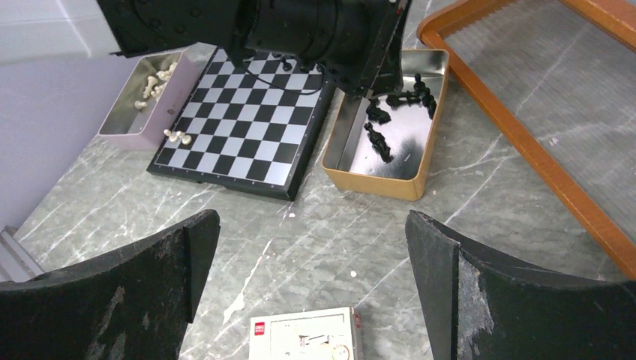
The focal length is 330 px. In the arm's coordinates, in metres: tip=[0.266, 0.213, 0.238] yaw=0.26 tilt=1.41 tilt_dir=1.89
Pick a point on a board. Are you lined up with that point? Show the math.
Board: at (253, 123)
Spot straight below the gripper: (389, 302)
Error right in the image ≈ -0.181 m
Error up in the image ≈ 0.268 m
Image right, in the arm's axes = (cos(yaw), sin(yaw)) = (cos(0.26), sin(0.26)) = (0.966, 0.257)
Image up, in the arm's axes = (-sin(yaw), cos(yaw)) = (-0.257, 0.966)
Move = error right × image right + error up × image up = -0.181 × (0.966, 0.257) + 0.268 × (-0.257, 0.966) = (-0.244, 0.212) m
Goal = tip + move = (0.266, 0.213) + (-0.244, 0.212) = (0.022, 0.425) m
Length of the move = √((-0.244)² + 0.212²) = 0.323 m
Lined up (within 0.02 m)? 0.323 ≥ 0.02, so no
